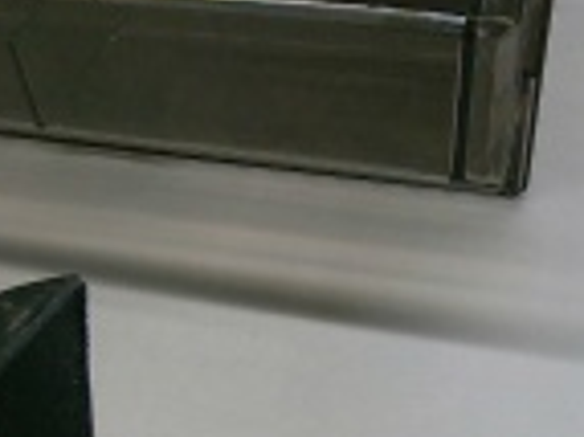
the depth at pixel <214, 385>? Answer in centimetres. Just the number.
19.9
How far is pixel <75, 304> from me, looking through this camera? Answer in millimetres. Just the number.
94
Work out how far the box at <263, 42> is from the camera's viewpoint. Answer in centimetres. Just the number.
13.5
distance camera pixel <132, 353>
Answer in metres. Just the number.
0.209
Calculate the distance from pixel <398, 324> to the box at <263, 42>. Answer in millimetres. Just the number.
95
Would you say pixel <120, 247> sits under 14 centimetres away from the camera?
No
